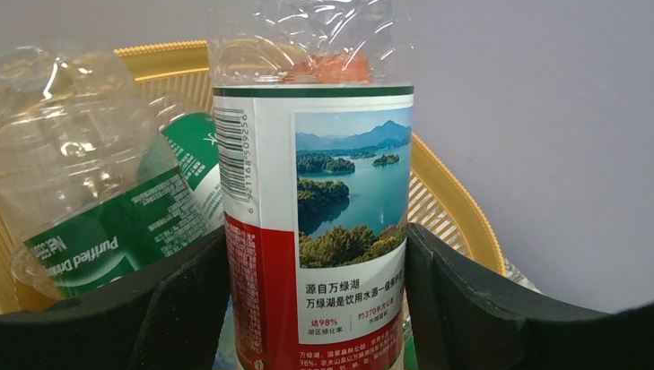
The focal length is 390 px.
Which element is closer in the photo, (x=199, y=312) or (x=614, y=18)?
(x=199, y=312)

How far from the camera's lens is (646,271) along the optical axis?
0.625 meters

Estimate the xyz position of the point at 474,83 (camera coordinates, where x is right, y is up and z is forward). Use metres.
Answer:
(0.264, 0.181, 0.686)

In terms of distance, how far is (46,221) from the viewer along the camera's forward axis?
0.433 ft

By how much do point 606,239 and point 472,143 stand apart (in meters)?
0.278

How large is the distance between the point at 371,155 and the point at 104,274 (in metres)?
0.103

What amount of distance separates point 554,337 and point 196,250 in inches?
3.68

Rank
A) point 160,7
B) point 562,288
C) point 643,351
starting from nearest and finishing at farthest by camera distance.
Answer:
point 643,351 → point 160,7 → point 562,288

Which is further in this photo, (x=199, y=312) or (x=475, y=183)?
(x=475, y=183)

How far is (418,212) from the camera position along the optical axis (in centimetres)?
26.3

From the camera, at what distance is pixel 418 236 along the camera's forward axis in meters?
0.125

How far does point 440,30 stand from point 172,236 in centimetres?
66.7

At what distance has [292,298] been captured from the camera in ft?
0.346

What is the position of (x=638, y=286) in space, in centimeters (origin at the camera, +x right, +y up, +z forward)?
(53.0, -17.3, 64.1)

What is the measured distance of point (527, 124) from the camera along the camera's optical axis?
0.655 meters

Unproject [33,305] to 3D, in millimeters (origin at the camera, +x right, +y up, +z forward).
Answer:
(-111, -46, 148)

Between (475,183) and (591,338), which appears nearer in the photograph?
(591,338)

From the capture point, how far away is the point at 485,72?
0.667 meters

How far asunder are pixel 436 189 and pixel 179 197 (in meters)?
0.164

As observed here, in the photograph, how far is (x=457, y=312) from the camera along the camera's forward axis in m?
0.084

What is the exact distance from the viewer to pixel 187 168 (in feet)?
0.694

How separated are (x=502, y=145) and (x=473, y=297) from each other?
690mm

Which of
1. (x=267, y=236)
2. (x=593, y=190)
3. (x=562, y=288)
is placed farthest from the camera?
(x=562, y=288)
